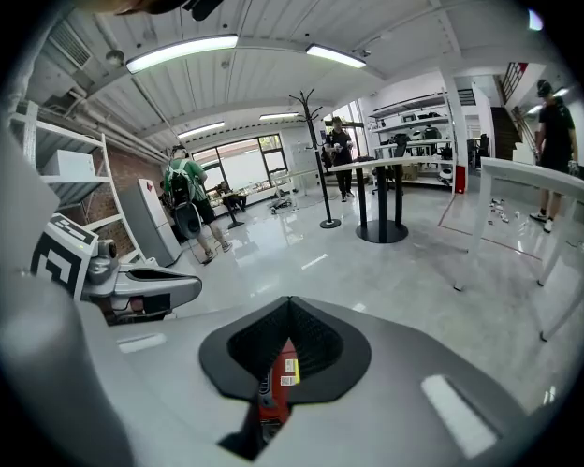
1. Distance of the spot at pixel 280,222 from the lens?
2.51 metres
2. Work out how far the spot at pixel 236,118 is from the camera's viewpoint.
3.34 metres
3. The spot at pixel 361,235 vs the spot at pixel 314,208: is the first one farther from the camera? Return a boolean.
false
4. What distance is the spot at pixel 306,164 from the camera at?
5.24 metres
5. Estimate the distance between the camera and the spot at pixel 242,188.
4.90 metres
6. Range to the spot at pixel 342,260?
1.15 metres
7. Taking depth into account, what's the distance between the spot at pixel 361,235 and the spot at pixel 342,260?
0.45 metres
